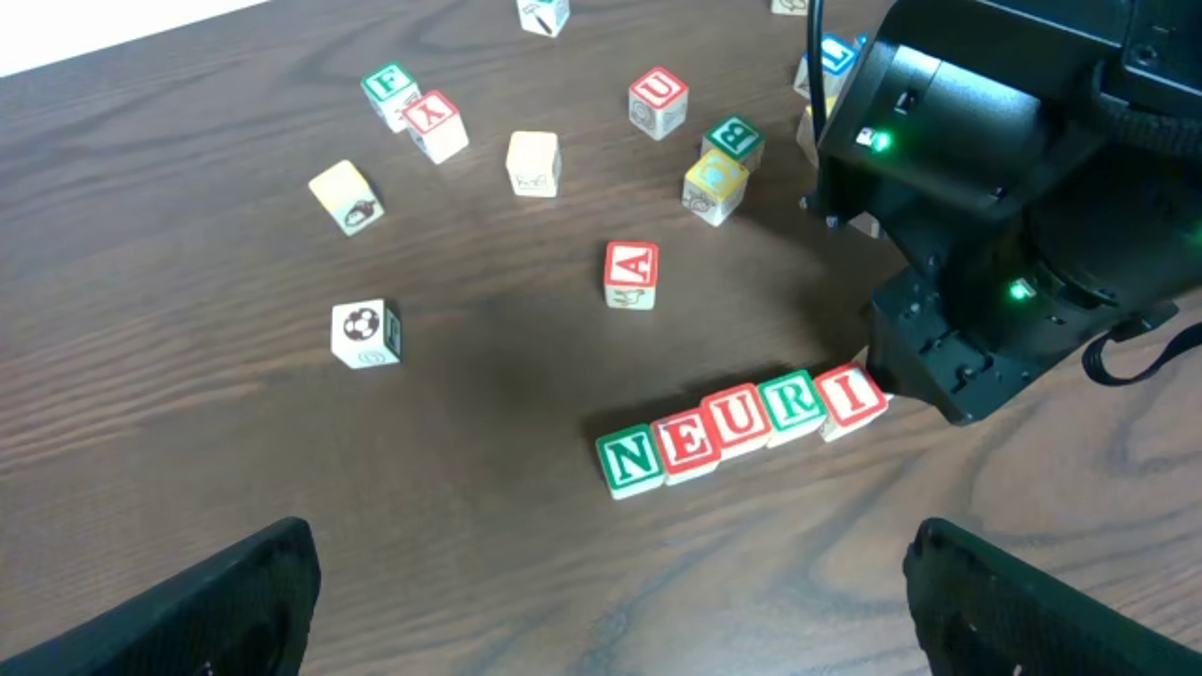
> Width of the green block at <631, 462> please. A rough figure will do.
Approx. 29 mm
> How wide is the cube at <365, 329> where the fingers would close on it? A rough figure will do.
Approx. 37 mm
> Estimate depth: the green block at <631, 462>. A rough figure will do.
Approx. 315 mm
